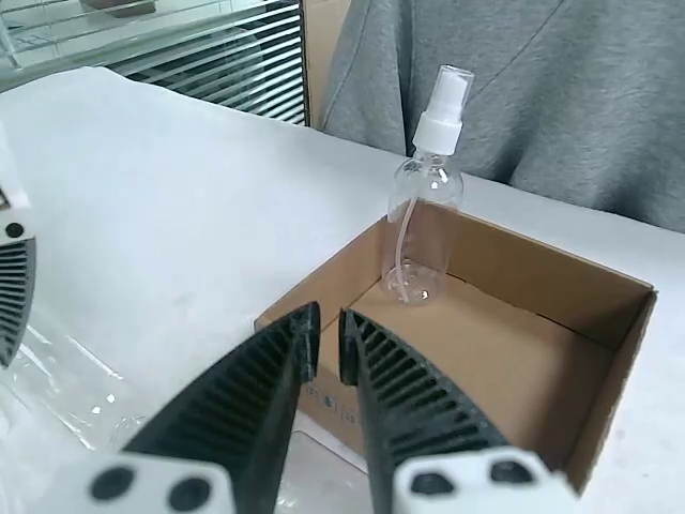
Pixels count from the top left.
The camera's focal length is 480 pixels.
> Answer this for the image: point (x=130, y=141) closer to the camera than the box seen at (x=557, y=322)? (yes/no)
no
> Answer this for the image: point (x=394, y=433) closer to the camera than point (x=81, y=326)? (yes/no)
yes
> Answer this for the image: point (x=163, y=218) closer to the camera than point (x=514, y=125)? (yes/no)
yes
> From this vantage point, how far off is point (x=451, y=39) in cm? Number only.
46.5
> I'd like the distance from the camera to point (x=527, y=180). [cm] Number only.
49.3
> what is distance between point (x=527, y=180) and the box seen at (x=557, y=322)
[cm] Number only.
20.5
